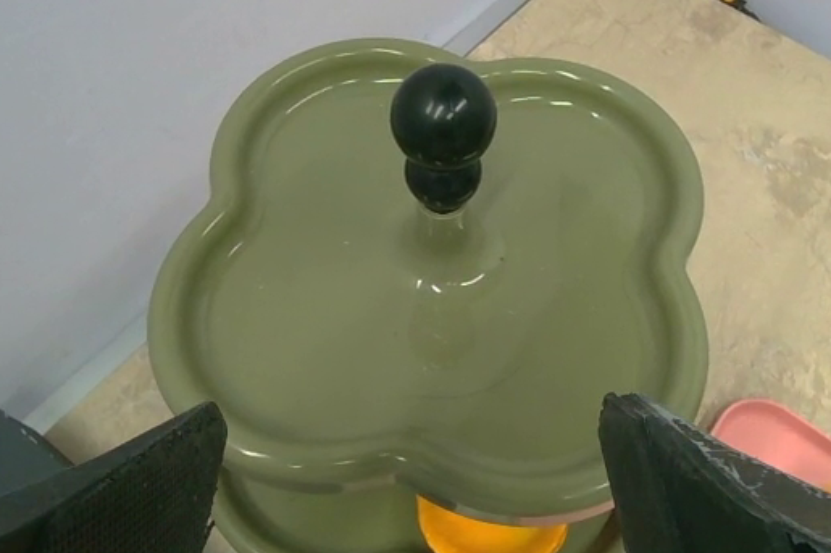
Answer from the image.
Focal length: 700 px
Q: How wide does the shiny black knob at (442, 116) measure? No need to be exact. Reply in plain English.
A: The real-world width of the shiny black knob at (442, 116) is close to 3 cm.
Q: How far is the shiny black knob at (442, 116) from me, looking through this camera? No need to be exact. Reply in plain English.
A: The shiny black knob at (442, 116) sits 18 cm from the camera.
